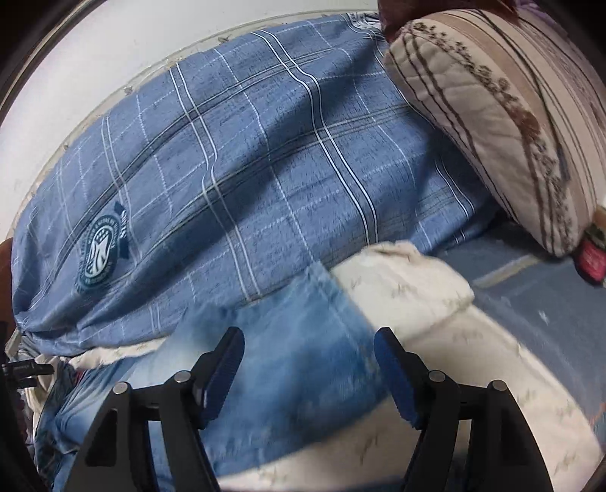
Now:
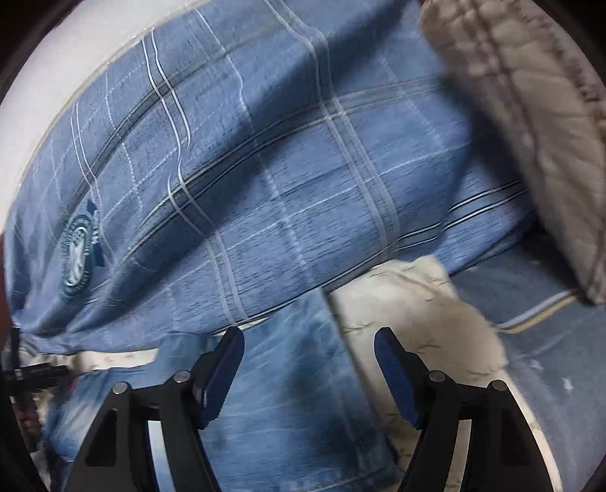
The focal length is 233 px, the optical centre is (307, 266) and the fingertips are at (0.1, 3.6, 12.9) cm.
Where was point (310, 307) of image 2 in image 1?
[313, 275]
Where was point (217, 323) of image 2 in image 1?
[235, 299]
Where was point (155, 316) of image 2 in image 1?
[174, 302]
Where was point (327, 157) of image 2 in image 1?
[321, 168]
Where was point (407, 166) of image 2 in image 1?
[379, 171]
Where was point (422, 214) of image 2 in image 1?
[394, 206]
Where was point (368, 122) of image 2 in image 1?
[350, 142]
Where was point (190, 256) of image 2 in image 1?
[212, 247]
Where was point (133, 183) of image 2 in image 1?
[164, 188]
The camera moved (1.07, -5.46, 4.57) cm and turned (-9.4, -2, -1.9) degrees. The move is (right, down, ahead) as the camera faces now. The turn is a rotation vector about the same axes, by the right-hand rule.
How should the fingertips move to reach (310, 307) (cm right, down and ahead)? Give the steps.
Same point in image 1: (313, 275)
Lens distortion: small
With the camera's turn undone = (313, 275) rotated by (9.4, 2, 1.9) degrees = (322, 237)
Parallax in y = 237 - 307 = -70 px
Pixels from centre = 237 - 266 = -29 px
Depth = (focal length * move down - pixels from centre * move ahead) / parallax = (233 * (-5.46) - (-29) * 4.57) / (-70) = (-1272.18 - (-132.53)) / (-70) = -1139.65 / (-70) = 16.3 cm
Right of the camera = (x - centre x) * depth / focal length = (310 - 307) * 16.3 / 233 = 0.2 cm
Down from the camera = (y - centre y) * depth / focal length = (307 - 266) * 16.3 / 233 = 2.9 cm
From the fingertips = (right, down, depth) - fingertips = (0.2, 2.9, 16.3) - (0.1, 3.6, 12.9) = (0.1, -0.7, 3.4) cm
Between the fingers? no
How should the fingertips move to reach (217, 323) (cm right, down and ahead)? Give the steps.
Same point in image 1: (235, 299)
Lens distortion: small
With the camera's turn undone = (235, 299) rotated by (9.4, 2, 1.9) degrees = (244, 258)
Parallax in y = 258 - 323 = -65 px
Pixels from centre = 258 - 266 = -8 px
Depth = (focal length * move down - pixels from centre * move ahead) / parallax = (233 * (-5.46) - (-8) * 4.57) / (-65) = (-1272.18 - (-36.56)) / (-65) = -1235.62 / (-65) = 19.0 cm
Right of the camera: about -7.9 cm
Down from the camera: about 5.0 cm
From the fingertips = (right, down, depth) - fingertips = (-7.9, 5.0, 19.0) - (0.1, 3.6, 12.9) = (-8.0, 1.4, 6.1) cm
Between the fingers? no
